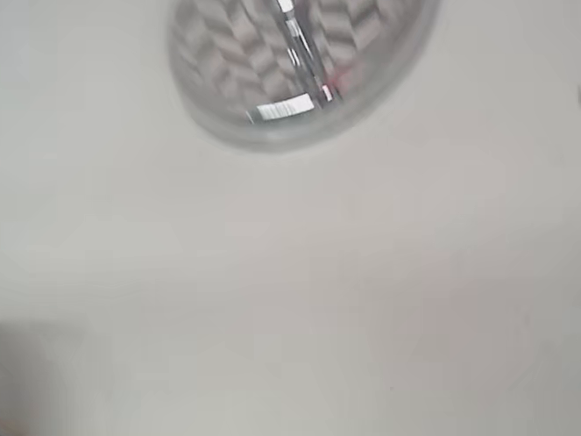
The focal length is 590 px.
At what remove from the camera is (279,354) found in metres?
0.265

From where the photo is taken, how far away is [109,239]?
323 millimetres

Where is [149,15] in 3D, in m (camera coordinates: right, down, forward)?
(-0.094, -0.119, 0.408)

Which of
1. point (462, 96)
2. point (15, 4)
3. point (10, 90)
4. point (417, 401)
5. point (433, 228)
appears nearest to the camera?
point (417, 401)

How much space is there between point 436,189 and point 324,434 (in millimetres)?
115

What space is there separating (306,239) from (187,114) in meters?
0.112

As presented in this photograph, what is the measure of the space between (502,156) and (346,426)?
131mm

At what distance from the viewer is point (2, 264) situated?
33.8 cm

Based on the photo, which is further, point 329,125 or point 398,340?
point 329,125

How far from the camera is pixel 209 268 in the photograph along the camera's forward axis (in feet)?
0.976

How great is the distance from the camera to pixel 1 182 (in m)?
0.373

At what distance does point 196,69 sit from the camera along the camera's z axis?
33.4cm

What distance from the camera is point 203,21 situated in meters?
0.350

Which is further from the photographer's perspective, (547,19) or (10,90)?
(10,90)

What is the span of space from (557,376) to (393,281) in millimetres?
72

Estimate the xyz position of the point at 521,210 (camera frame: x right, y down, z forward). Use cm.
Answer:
(9.5, 0.0, 27.1)

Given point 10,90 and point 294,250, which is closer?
point 294,250

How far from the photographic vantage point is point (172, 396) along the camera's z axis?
0.877 feet

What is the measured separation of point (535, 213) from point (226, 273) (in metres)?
0.136

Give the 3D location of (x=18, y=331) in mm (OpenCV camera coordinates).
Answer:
(-153, 59, 310)

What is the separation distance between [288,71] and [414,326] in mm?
134

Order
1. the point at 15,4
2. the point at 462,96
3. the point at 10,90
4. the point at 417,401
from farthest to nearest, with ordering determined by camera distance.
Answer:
the point at 15,4 > the point at 10,90 > the point at 462,96 > the point at 417,401

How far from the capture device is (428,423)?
0.235m
